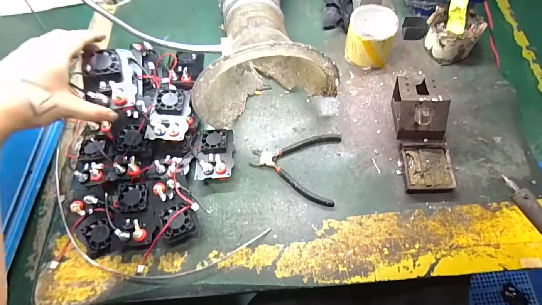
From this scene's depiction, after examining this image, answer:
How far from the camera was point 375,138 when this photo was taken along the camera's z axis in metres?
0.478

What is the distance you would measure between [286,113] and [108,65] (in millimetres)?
263

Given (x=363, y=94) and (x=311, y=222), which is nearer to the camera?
(x=311, y=222)

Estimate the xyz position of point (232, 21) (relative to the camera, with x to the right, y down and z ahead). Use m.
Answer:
(-0.059, -0.211, 0.482)

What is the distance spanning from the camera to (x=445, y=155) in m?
0.434

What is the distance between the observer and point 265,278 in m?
0.420

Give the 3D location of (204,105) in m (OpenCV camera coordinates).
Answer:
(-0.095, -0.069, 0.446)

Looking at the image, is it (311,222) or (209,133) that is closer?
(311,222)

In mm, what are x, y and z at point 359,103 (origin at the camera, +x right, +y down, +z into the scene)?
(157, -85, 507)

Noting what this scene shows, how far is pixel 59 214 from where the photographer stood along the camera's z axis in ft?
1.614

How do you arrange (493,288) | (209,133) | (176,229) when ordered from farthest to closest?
(493,288) → (209,133) → (176,229)

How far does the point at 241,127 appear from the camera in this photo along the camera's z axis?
515mm

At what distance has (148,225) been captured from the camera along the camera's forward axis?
0.445 metres

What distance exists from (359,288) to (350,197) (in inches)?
6.99

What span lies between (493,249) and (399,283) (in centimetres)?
15.3

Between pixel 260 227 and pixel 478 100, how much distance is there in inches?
16.53

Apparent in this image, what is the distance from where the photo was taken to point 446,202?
16.70 inches

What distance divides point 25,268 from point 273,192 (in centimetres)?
36.4

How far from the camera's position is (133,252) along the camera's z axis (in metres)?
0.458

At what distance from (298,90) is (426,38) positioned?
0.263m

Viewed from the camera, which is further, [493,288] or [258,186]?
[493,288]

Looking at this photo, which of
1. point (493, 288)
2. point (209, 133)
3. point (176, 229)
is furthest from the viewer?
point (493, 288)

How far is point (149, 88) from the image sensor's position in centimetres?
54.5
